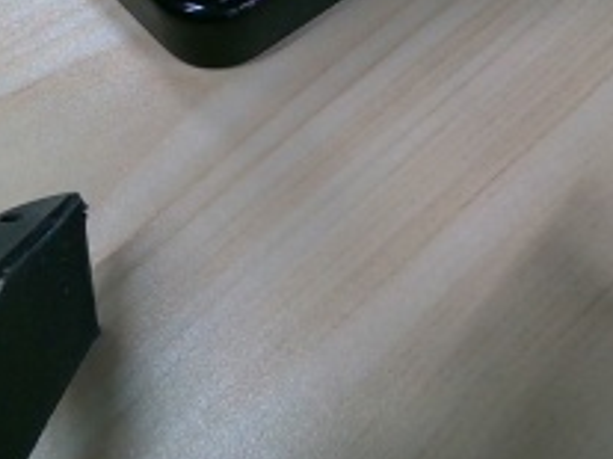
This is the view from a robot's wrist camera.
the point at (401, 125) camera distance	11.7 centimetres
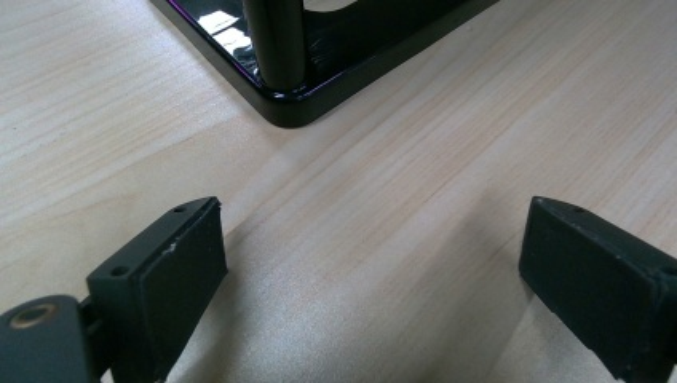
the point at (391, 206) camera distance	11.0 centimetres
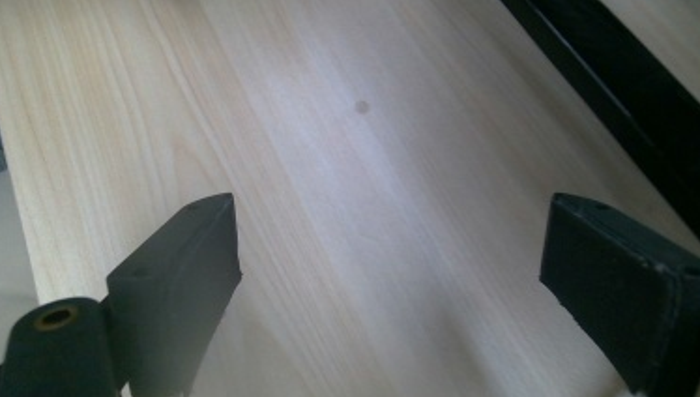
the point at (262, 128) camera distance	17.7 centimetres
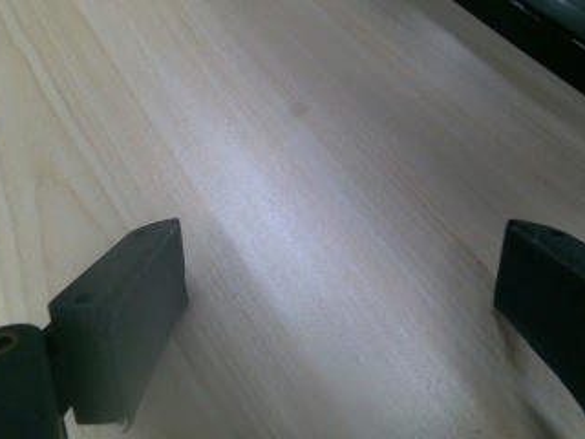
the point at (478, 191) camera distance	11.5 centimetres
